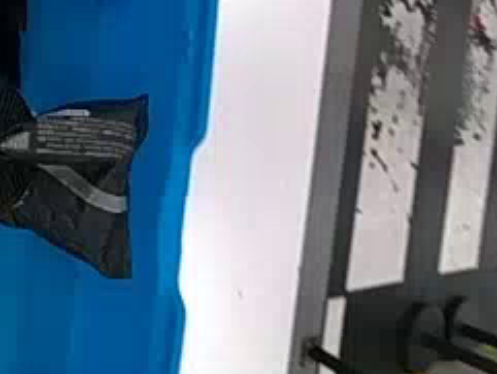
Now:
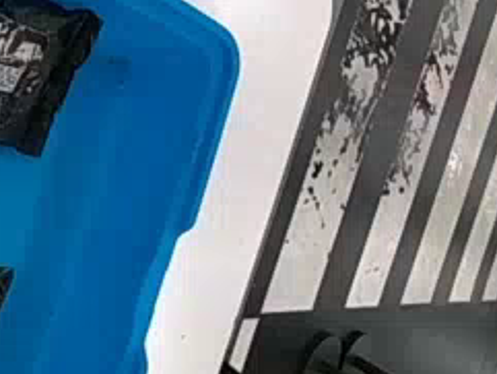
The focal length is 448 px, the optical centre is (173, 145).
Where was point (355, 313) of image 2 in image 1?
[453, 277]
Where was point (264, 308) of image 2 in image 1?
[349, 285]
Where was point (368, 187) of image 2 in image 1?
[437, 139]
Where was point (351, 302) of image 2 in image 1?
[445, 266]
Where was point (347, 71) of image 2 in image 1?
[388, 20]
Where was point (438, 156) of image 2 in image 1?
out of view
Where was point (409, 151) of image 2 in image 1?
[476, 94]
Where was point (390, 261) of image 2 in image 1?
[481, 216]
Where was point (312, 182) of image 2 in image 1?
[374, 144]
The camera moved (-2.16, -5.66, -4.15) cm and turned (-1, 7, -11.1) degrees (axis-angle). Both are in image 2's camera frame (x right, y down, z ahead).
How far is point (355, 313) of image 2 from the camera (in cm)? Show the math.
Same point in image 1: (453, 277)
Lens distortion: small
With the camera's turn undone = (453, 277) rotated by (1, -7, 11.1) degrees = (354, 304)
Disparity in y = 304 - 313 = -9 px, too small to triangulate
Estimated depth ~ 240.9 cm
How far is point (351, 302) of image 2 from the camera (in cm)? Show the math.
Same point in image 1: (445, 266)
Lens distortion: small
With the camera's turn undone = (445, 266) rotated by (1, -7, 11.1) degrees = (349, 293)
Disparity in y = 293 - 302 = -9 px, too small to triangulate
Estimated depth ~ 234.4 cm
